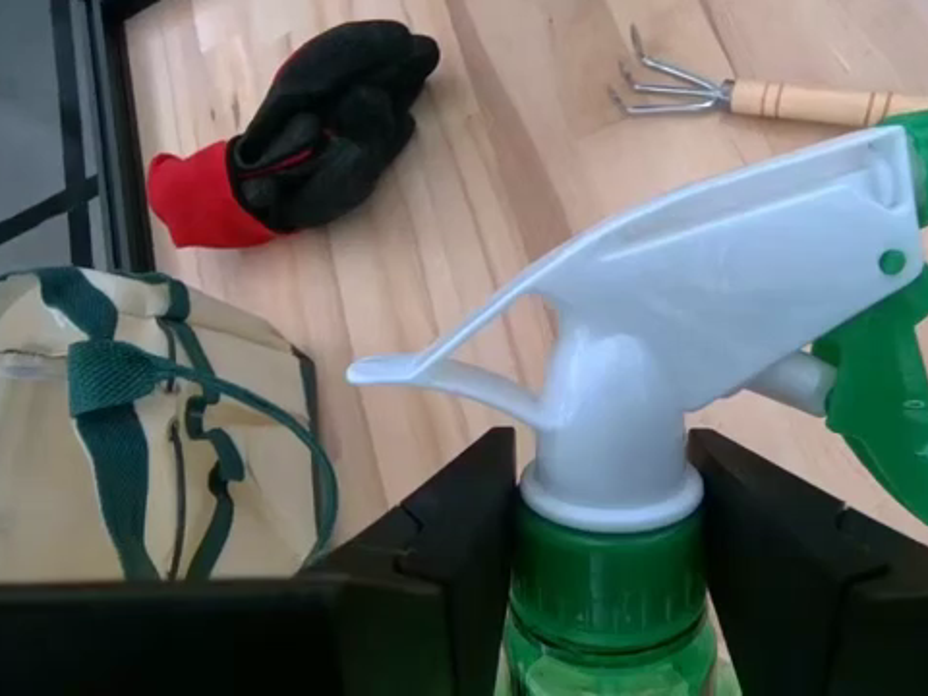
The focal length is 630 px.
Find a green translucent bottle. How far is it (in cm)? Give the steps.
Location: (609, 635)
Edge pixels: (511, 601), (704, 601)
Span in the image = 704 - 511 = 193 px
Real span ~ 2.7 cm
Distance from the camera = focal length * real span / span in the image = 630 * 2.7 / 193 = 8.8 cm
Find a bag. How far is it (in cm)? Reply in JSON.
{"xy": [128, 464], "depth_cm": 22.2}
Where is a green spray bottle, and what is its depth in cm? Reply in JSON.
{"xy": [764, 263], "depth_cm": 7.8}
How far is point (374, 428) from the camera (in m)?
0.351
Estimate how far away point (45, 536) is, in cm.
29.3
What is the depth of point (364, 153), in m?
0.350
